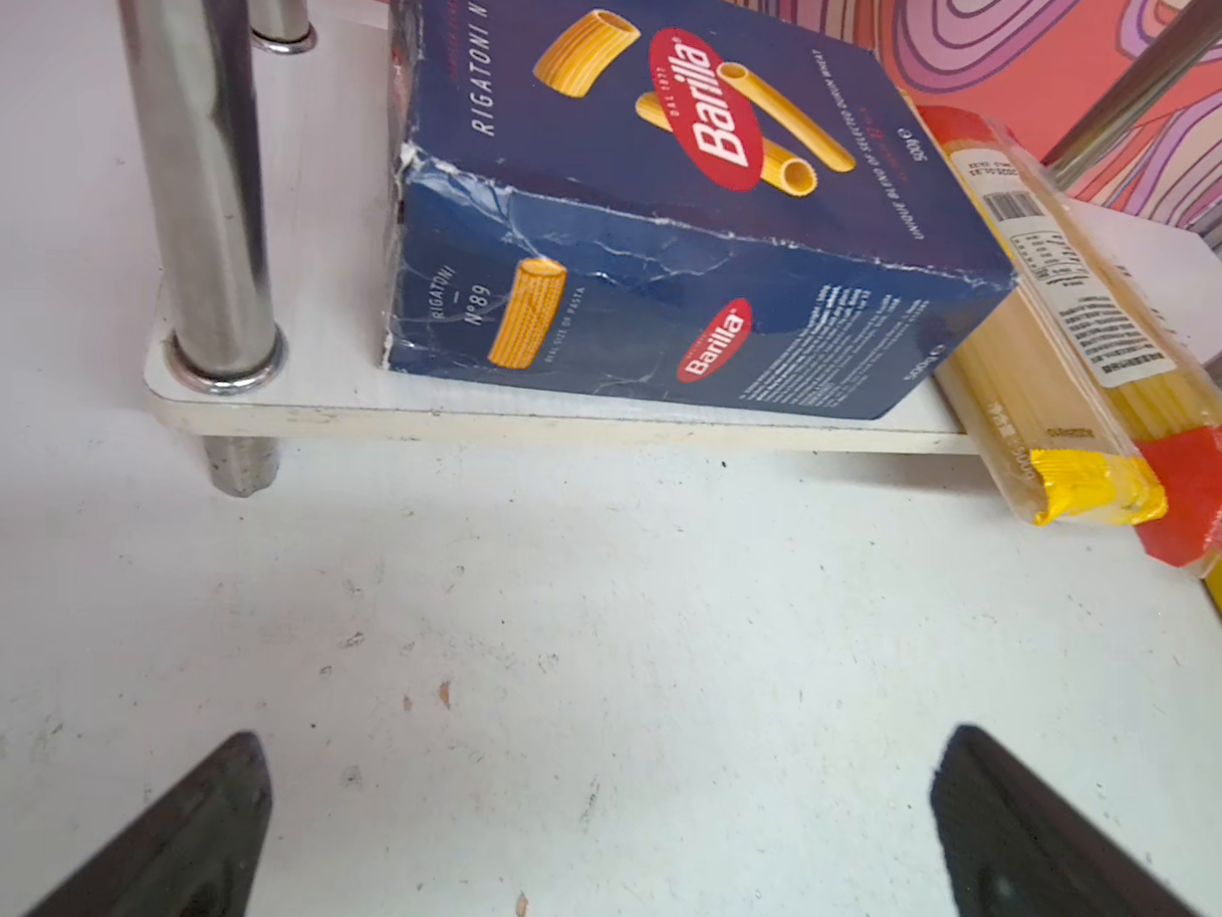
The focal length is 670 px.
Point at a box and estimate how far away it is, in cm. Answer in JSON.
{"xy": [688, 219], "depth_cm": 18.4}
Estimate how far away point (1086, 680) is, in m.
0.33
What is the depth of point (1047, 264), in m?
0.35
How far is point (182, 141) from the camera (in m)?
0.14
